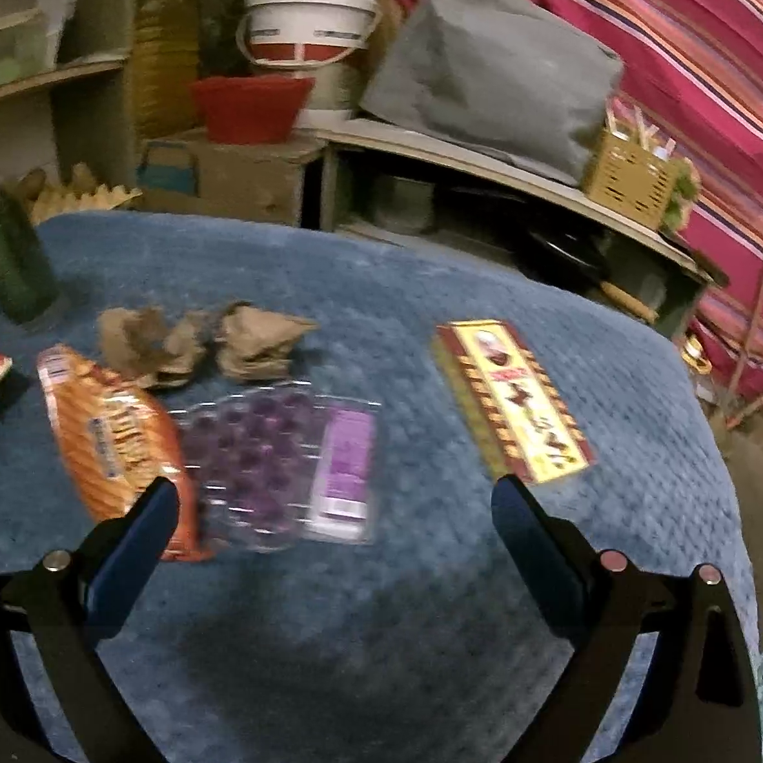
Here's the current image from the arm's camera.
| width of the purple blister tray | 3.5 inches |
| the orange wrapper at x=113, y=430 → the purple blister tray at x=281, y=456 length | 3.3 inches |
